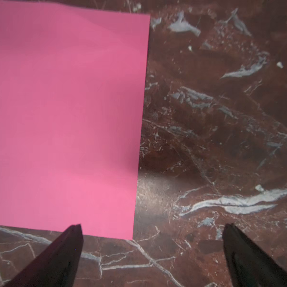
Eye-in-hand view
The gripper, to aim squarely at the paper at 37,119, must move in the image up.
The forward offset of the paper at 37,119 from the gripper's fingertips along the tool axis is 7.5 cm.
The lateral offset of the paper at 37,119 from the gripper fingertips is 10.4 cm to the left.
